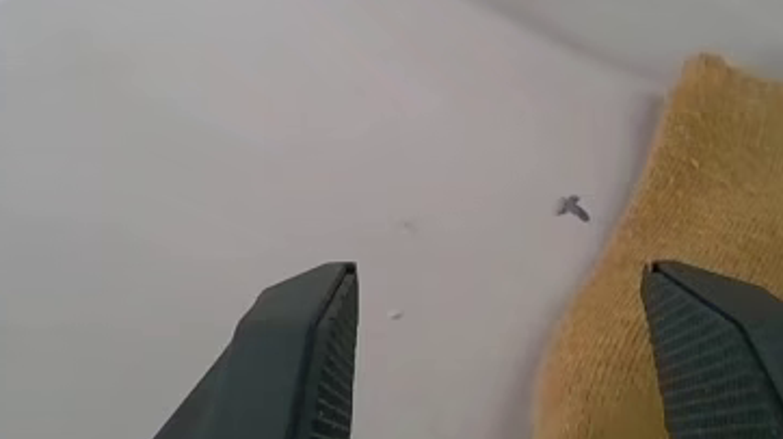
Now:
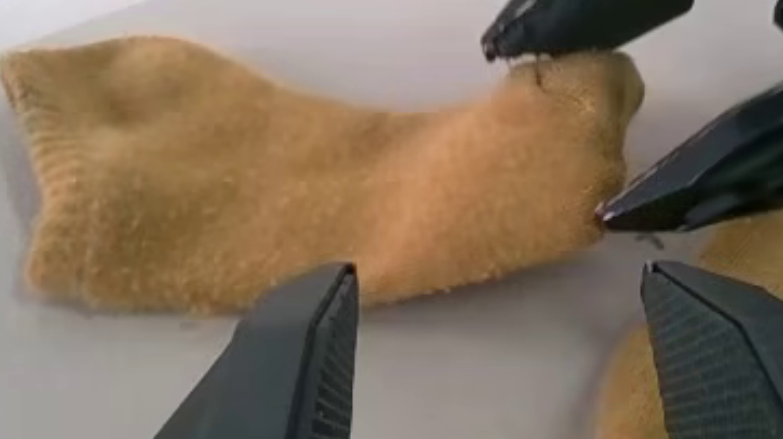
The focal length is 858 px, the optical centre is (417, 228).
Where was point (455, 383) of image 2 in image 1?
[378, 400]
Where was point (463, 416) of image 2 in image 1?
[390, 436]
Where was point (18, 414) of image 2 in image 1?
out of view
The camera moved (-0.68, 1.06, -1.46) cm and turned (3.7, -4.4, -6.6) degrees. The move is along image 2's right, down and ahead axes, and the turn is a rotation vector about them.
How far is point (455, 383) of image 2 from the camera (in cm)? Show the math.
Match in image 1: (378, 400)
Lens distortion: small
With the camera's turn undone = (378, 400) rotated by (-3.7, 4.4, 6.6) degrees = (421, 456)
Parallax in y = 456 − 383 = 73 px
Pixels from centre = 456 − 228 = 228 px
Depth = (focal length × move down − pixels from centre × move ahead) / parallax = (858 × 1.06 − 228 × (-1.46)) / 73 = (909.48 − (-332.88)) / 73 = 1242.36 / 73 = 17.0 cm
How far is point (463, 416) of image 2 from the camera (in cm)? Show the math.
Match in image 1: (390, 436)
Lens distortion: small
With the camera's turn undone = (390, 436) rotated by (-3.7, 4.4, 6.6) degrees = (429, 495)
Parallax in y = 495 − 416 = 79 px
Pixels from centre = 495 − 228 = 267 px
Depth = (focal length × move down − pixels from centre × move ahead) / parallax = (858 × 1.06 − 267 × (-1.46)) / 79 = (909.48 − (-389.82)) / 79 = 1299.3 / 79 = 16.4 cm
